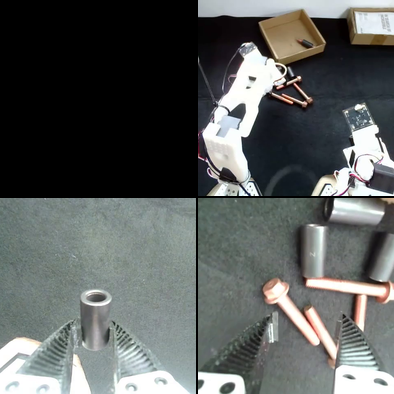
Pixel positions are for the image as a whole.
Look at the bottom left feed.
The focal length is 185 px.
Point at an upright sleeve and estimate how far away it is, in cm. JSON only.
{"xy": [96, 316], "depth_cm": 11.3}
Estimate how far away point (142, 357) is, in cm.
9.2
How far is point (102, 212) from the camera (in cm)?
22.3
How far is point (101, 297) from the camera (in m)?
0.123
